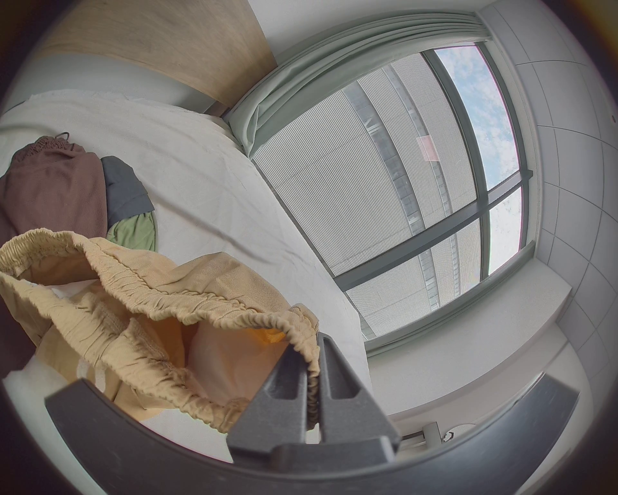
What distance separates the surface at (x=341, y=187) from the camera? (Unit: cm) Answer in a sentence.
It's about 112.8 cm away.
What distance separates the surface at (x=287, y=107) from the camera? (Unit: cm) Tell me briefly.
Roughly 78.7 cm from the viewpoint.
please estimate depth for the surface at (x=288, y=164)
(Unit: cm) Tell me briefly.
Somewhere near 104.8 cm.
What distance is there between the surface at (x=288, y=164) and the surface at (x=287, y=107)? (Unit: cm) Tell me briefly.
Looks like 36.7 cm.
Which one is less deep in the scene, the surface at (x=412, y=325) or the surface at (x=400, y=217)? Answer in a sentence.
The surface at (x=400, y=217) is the nearer one.
What depth does the camera see the surface at (x=273, y=153) at? (Unit: cm) Answer in a sentence.
It's roughly 100.6 cm from the lens.
